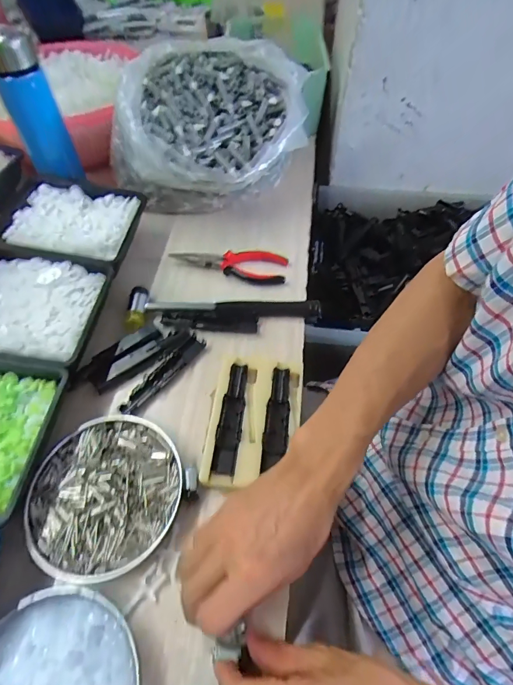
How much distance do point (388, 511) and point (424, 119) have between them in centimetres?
62.7

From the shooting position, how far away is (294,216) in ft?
2.088

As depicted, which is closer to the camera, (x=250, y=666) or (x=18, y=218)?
(x=250, y=666)

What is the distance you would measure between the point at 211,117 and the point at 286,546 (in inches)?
21.51

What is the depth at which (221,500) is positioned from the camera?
35.1 cm

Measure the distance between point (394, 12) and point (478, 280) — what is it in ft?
1.508

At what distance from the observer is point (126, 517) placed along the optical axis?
32.9cm

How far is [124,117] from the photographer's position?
0.498 metres

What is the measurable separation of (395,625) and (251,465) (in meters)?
0.227

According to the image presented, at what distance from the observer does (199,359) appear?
442mm

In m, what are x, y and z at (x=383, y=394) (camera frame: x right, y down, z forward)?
(0.102, 0.042, 0.303)

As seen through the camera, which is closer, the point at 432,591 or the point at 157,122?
the point at 432,591

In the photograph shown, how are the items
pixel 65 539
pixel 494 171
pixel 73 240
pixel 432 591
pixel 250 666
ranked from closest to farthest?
pixel 250 666, pixel 65 539, pixel 432 591, pixel 73 240, pixel 494 171

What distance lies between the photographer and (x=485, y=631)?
1.165ft

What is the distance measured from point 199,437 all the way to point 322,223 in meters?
0.554

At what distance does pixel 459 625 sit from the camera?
359mm

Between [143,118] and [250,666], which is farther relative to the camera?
[143,118]

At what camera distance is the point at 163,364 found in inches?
17.05

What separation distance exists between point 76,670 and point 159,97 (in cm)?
63.4

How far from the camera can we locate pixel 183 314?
1.542 feet

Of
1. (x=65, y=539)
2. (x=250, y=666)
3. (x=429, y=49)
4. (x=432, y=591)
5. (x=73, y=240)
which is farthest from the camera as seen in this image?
(x=429, y=49)

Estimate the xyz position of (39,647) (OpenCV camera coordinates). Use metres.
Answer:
(-0.160, 0.225, 0.278)

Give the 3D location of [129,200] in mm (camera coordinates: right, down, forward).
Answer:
(-176, -197, 525)
